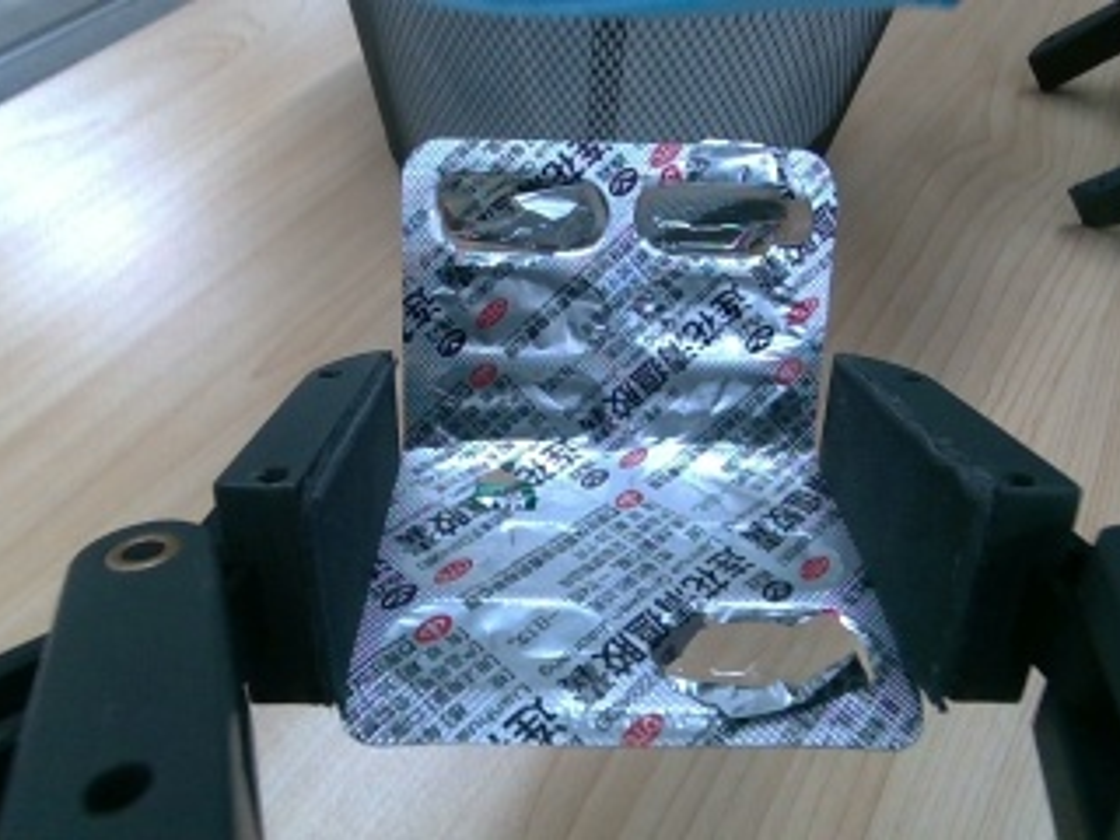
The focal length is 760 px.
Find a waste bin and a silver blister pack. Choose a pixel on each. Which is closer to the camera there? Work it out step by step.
Waste bin: at (610, 68), depth ≈ 21.3 cm
Silver blister pack: at (617, 474), depth ≈ 12.0 cm
Depths: 12.0 < 21.3
Answer: silver blister pack
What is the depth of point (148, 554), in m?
0.074
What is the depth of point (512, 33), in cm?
21.6
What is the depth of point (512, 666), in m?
0.091
